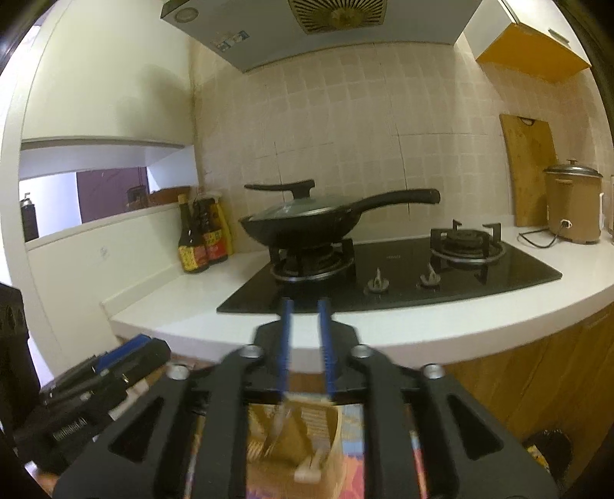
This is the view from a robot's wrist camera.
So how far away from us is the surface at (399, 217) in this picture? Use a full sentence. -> The range from the camera to the surface at (399, 217) is 31.2 in.
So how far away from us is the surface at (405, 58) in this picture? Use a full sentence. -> The range from the camera to the surface at (405, 58) is 23.9 in.
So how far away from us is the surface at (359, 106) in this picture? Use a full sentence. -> The range from the camera to the surface at (359, 106) is 28.1 in.
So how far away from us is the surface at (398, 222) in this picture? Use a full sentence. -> The range from the camera to the surface at (398, 222) is 31.4 in.
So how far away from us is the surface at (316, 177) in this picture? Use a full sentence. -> The range from the camera to the surface at (316, 177) is 32.3 in.
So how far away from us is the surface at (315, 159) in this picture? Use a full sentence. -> The range from the camera to the surface at (315, 159) is 31.7 in.
